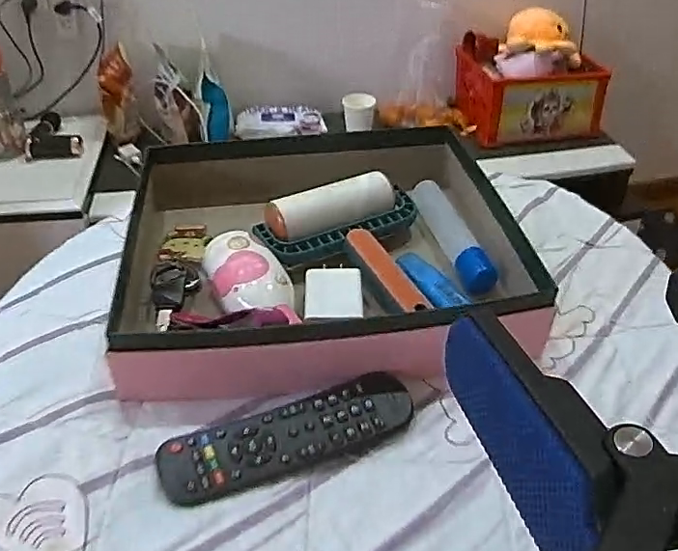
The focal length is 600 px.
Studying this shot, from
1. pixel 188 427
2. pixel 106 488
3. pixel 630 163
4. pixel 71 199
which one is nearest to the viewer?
pixel 106 488

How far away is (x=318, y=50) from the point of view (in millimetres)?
1246

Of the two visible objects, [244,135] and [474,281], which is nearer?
[474,281]

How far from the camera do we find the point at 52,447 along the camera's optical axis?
314mm

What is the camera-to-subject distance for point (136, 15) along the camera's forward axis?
1.125 meters

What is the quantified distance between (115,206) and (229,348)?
81.1cm

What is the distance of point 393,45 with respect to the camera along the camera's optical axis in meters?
1.263

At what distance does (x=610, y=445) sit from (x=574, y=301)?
37.6 centimetres

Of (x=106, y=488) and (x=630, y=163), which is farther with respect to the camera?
(x=630, y=163)

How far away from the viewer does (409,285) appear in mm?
416

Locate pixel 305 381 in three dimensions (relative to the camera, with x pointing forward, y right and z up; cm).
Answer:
(36.2, -1.8, -6.5)

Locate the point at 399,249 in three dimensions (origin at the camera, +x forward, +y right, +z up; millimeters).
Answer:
(475, 48, 20)

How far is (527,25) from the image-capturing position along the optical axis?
3.902ft

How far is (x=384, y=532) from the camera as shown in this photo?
0.297 m

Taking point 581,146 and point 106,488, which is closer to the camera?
point 106,488

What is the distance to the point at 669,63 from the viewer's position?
1.435 metres

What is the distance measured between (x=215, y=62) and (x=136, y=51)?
17.9cm

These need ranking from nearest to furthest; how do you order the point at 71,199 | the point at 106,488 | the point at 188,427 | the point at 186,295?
the point at 106,488 → the point at 188,427 → the point at 186,295 → the point at 71,199

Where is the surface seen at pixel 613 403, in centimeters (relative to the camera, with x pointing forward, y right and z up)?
(35.6, 18.2, -9.0)

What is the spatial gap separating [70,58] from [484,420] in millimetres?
1299

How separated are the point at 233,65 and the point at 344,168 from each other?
830mm

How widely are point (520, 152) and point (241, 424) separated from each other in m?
1.052

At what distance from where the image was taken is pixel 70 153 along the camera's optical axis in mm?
1105
